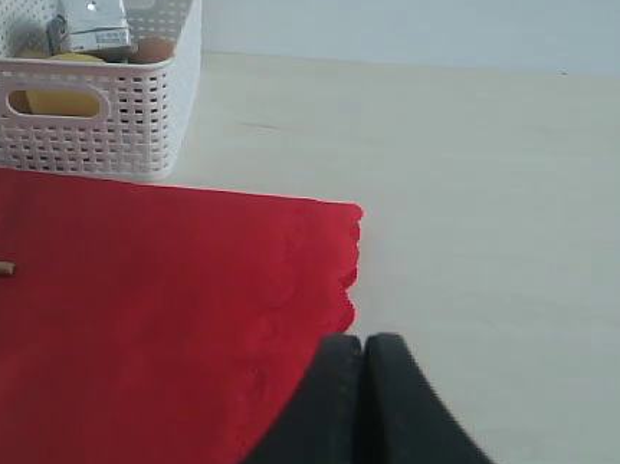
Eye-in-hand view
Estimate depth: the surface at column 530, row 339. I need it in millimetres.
383 mm.
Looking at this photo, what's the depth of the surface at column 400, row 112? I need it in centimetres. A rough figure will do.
59 cm.
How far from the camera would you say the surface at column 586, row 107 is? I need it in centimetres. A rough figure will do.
62 cm.
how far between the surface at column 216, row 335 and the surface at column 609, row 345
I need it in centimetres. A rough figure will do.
21 cm.
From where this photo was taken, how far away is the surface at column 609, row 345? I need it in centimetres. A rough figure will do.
38 cm.
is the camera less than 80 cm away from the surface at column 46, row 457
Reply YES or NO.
YES.
